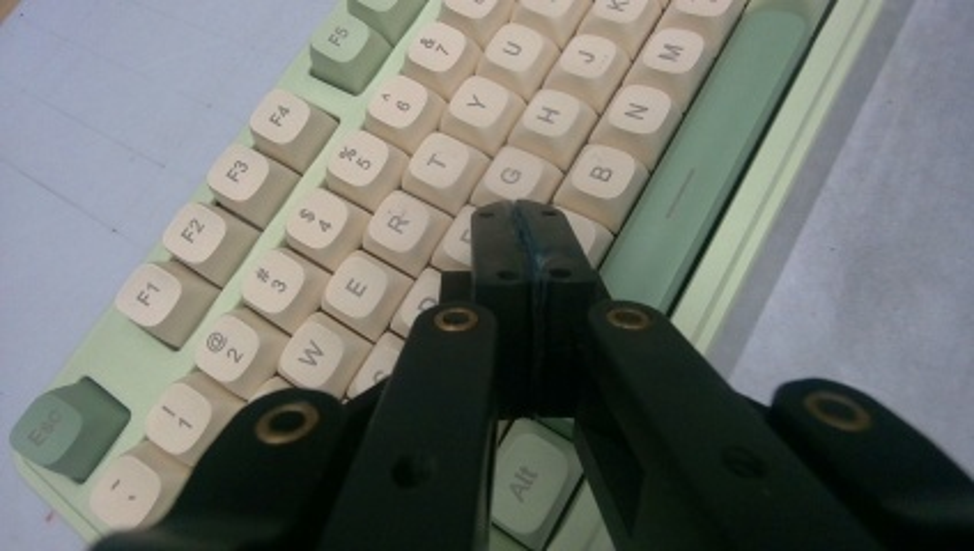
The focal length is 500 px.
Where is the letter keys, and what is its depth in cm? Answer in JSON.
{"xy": [444, 173], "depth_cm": 14.5}
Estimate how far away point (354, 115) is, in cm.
16.4
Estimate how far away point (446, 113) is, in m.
0.152
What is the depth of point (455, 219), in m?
0.144
